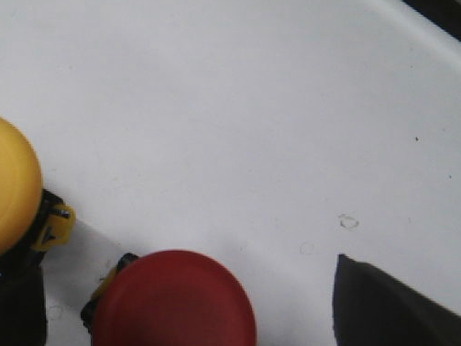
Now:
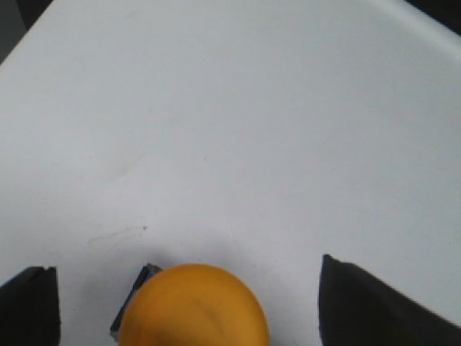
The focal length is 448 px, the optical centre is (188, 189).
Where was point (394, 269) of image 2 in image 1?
[266, 190]
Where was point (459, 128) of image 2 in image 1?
[346, 57]
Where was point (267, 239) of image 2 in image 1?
[131, 153]
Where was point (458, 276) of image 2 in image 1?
[333, 201]
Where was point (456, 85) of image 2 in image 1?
[346, 15]
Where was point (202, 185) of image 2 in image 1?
[63, 94]
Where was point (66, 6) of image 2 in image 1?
out of view
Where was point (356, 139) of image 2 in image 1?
[236, 59]
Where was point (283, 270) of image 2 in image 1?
[146, 185]
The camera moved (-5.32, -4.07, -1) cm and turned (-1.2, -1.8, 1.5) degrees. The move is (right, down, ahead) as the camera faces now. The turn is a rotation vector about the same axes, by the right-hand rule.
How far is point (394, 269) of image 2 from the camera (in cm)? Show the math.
In image 1: (266, 190)
Lens distortion: small
Corrected for the turn = (266, 190) rotated by (1.2, 1.8, -1.5) degrees = (280, 178)
Parallax in x = 280 - 394 = -114 px
Pixels from centre = 280 - 188 = 92 px
Depth = (focal length * move right - pixels from centre * move ahead) / parallax = (448 * (-5.32) - 92 * (-1)) / (-114) = (-2383.36 - (-92)) / (-114) = -2291.36 / (-114) = 20.1 cm
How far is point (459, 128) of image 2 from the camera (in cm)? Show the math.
In image 1: (346, 57)
Lens distortion: small
Corrected for the turn = (346, 57) rotated by (1.2, 1.8, -1.5) degrees = (359, 41)
Parallax in x = 359 - 459 = -100 px
Pixels from centre = 359 - 188 = 171 px
Depth = (focal length * move right - pixels from centre * move ahead) / parallax = (448 * (-5.32) - 171 * (-1)) / (-100) = (-2383.36 - (-171)) / (-100) = -2212.36 / (-100) = 22.1 cm
